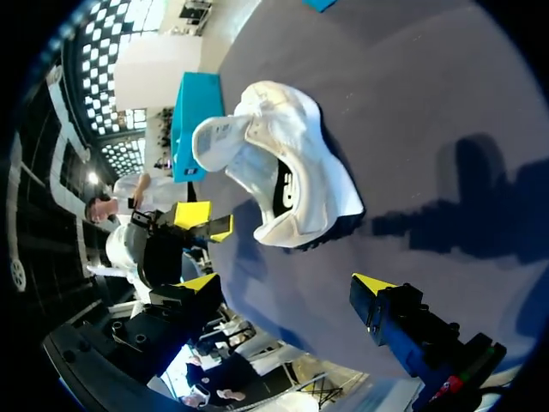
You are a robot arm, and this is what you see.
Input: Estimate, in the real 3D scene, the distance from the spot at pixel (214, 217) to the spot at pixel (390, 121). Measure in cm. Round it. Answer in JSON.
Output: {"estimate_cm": 67}
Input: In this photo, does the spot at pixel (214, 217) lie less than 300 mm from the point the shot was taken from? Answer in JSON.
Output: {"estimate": false}
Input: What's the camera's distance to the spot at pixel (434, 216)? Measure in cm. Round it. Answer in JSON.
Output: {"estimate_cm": 14}
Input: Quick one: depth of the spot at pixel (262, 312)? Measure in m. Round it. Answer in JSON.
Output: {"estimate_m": 0.50}
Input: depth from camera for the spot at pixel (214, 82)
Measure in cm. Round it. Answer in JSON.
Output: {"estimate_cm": 49}
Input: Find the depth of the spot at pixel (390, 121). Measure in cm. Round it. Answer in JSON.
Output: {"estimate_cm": 16}
